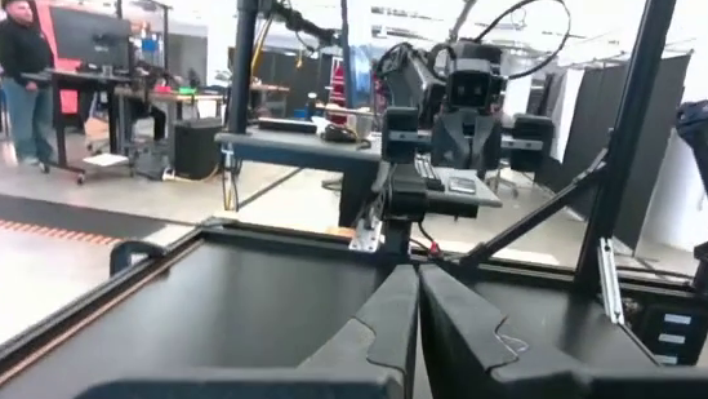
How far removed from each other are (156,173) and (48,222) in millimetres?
1480

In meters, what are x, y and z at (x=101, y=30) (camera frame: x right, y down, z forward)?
(-2.521, -1.687, 4.346)

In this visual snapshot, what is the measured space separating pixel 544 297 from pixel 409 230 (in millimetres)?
264

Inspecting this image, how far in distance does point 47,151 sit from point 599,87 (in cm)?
560.1

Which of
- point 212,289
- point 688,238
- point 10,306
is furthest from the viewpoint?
point 688,238

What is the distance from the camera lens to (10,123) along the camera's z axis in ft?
13.754

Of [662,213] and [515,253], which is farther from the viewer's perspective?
[662,213]

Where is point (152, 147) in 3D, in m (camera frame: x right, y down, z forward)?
(-2.129, -0.544, 4.569)

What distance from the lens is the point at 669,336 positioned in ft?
2.397

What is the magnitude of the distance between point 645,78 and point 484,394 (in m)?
0.779

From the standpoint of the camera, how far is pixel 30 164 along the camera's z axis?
4476 mm

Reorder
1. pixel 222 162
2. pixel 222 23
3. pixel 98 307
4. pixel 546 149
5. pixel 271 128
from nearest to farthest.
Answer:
pixel 546 149 → pixel 98 307 → pixel 222 162 → pixel 271 128 → pixel 222 23

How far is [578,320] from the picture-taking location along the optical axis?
623mm

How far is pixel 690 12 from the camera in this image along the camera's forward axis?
345.0cm

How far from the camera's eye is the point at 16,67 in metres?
4.000

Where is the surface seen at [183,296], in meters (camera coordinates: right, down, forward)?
(-0.238, 0.136, 0.595)

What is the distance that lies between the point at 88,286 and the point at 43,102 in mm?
2906

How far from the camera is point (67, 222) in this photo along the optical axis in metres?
3.147

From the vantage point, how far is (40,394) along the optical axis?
0.395 meters

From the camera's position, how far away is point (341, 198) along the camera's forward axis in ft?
4.003

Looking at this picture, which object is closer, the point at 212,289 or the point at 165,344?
the point at 165,344

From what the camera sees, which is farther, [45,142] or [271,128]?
[45,142]

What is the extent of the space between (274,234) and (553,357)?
800 mm
